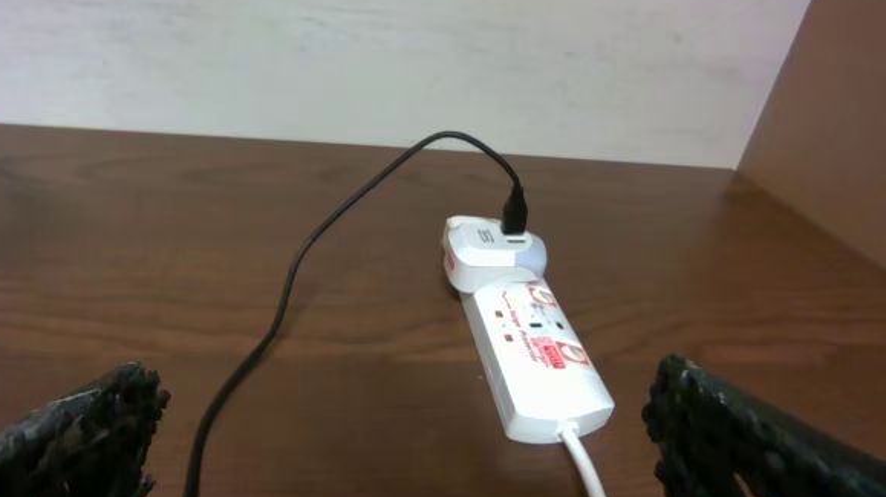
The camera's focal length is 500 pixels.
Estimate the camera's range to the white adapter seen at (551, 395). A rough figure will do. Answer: 28 cm
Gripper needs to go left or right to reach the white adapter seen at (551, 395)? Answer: right
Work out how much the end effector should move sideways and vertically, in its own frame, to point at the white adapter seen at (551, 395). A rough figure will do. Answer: right 9 cm, down 13 cm
